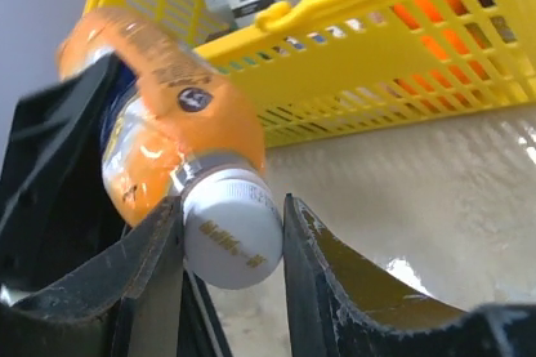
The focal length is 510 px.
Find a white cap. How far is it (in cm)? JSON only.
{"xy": [233, 236], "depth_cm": 13.1}
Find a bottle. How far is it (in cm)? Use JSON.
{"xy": [182, 133], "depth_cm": 17.9}
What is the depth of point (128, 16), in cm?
28.0
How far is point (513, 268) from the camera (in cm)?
39.1
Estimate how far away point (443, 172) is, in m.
0.46
